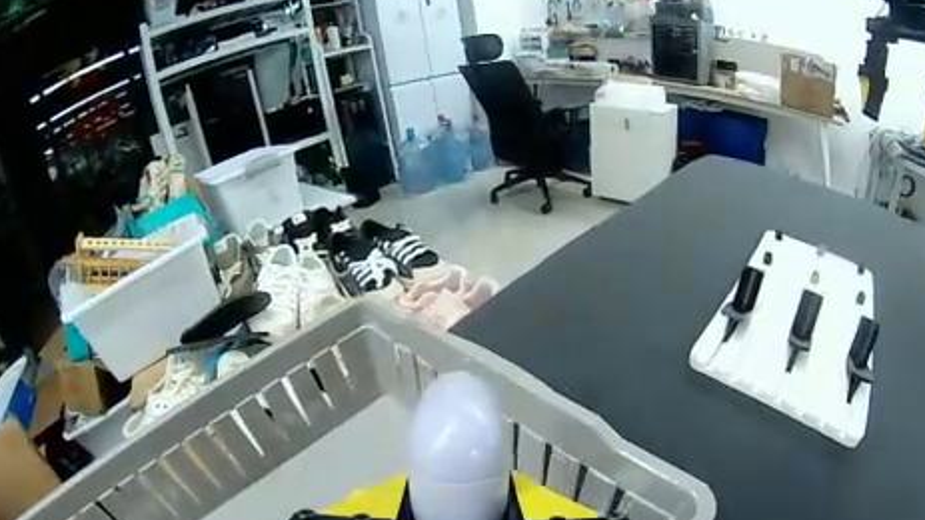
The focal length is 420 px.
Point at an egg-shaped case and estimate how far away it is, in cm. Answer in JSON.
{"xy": [460, 477], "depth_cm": 8.3}
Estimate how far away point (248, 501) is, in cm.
24.1
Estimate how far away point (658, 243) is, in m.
0.451
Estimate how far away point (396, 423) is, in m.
0.288
